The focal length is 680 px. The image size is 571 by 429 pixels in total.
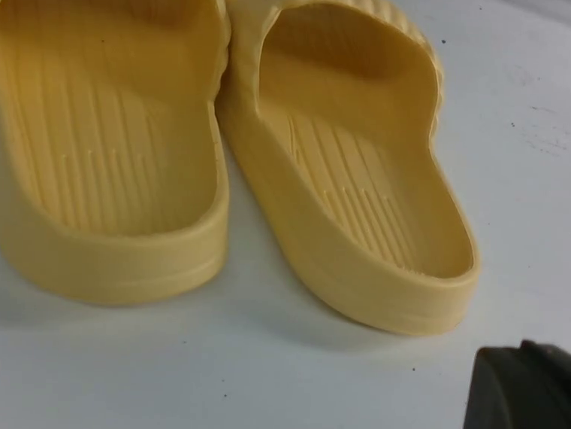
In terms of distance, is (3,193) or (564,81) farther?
(564,81)

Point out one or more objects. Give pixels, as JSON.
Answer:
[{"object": "ribbed yellow foam slides", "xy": [220, 137]}]

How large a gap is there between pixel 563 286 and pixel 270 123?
15.4 cm

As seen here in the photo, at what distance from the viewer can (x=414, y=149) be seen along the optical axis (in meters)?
0.313

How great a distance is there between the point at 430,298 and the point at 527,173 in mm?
160

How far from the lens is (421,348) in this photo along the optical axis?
0.853ft

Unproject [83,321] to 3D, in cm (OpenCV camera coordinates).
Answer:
(-6.6, 3.5, 21.8)

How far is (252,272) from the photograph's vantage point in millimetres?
257

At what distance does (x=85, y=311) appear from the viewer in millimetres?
221

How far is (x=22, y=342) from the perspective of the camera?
20.6 centimetres

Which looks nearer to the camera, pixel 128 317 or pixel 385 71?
pixel 128 317

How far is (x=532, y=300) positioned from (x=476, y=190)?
0.219ft

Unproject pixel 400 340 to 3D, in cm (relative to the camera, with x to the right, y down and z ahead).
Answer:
(4.3, 4.8, 25.9)

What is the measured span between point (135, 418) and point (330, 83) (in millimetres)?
198

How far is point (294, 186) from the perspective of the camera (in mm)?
258

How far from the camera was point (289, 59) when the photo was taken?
33.8cm

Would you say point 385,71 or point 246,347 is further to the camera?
point 385,71

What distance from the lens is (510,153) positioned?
0.379 m
